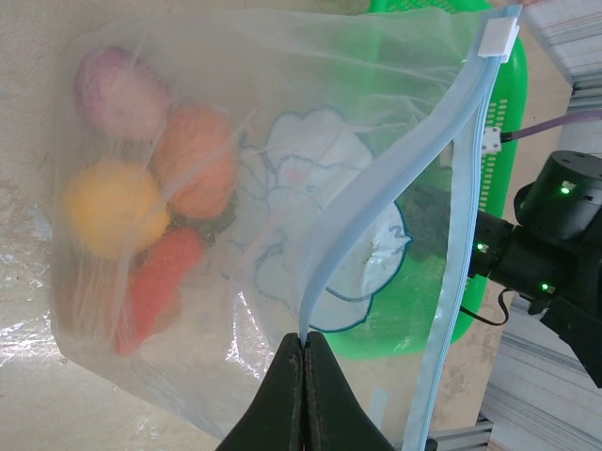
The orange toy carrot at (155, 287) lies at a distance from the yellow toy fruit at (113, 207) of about 2.8in.
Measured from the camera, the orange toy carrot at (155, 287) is 11.6in away.
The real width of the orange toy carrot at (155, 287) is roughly 1.4in.
